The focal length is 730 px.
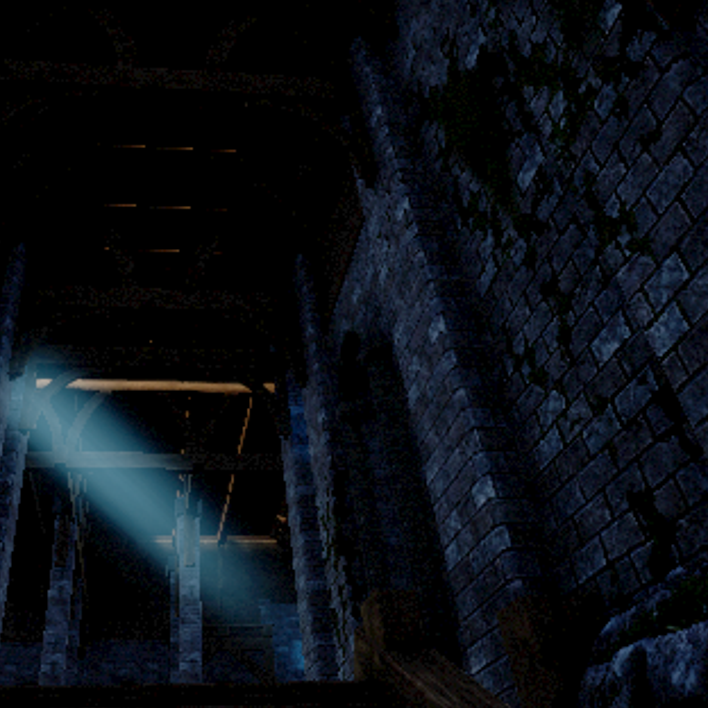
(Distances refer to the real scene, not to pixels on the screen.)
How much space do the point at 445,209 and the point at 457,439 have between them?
7.34ft

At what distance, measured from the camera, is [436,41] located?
23.7 feet

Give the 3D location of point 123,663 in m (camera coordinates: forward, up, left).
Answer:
(22.59, -9.87, 7.43)

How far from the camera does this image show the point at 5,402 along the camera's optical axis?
9671 mm

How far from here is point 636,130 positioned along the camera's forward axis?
13.1 feet

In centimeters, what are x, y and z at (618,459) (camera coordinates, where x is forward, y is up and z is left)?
(460, -59, -146)

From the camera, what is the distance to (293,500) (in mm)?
11832

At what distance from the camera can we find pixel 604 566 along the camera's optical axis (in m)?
4.72

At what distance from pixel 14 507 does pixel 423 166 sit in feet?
26.3

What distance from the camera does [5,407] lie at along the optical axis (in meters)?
9.68

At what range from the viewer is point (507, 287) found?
19.2ft

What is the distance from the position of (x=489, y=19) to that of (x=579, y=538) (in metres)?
3.67

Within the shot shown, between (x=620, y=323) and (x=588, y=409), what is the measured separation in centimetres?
60

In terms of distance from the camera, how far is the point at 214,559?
2457 cm

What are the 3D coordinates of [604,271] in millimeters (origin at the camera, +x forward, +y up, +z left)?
(4724, 510, -1441)

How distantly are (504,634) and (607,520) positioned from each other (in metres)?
0.93

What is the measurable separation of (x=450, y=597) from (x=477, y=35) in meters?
4.86

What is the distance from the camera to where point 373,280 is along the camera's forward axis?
9.01 metres
